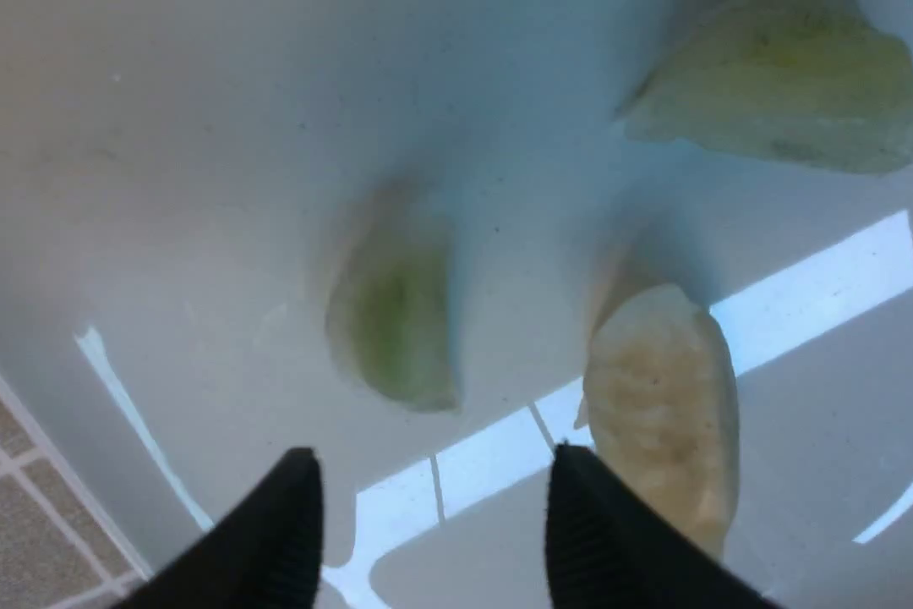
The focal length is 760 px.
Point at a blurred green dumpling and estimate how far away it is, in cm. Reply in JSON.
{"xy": [394, 330], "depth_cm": 15.5}
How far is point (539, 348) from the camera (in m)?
0.165
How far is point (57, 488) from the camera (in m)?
0.168
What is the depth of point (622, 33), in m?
0.141
